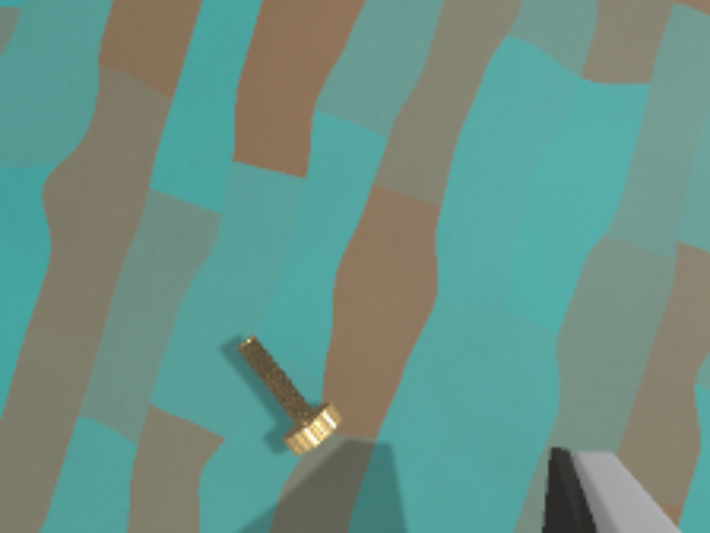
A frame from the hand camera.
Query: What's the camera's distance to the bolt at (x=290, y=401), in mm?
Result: About 176 mm from the camera.
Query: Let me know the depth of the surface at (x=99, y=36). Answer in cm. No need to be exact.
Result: Approximately 18 cm.
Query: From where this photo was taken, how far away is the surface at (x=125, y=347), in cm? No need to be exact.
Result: 18 cm or so.
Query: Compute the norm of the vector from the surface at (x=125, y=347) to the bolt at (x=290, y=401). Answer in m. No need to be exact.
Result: Straight line: 0.03 m.
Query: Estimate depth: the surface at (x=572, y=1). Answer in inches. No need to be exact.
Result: Somewhere near 7 in.
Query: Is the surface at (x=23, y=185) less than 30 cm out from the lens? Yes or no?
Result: yes
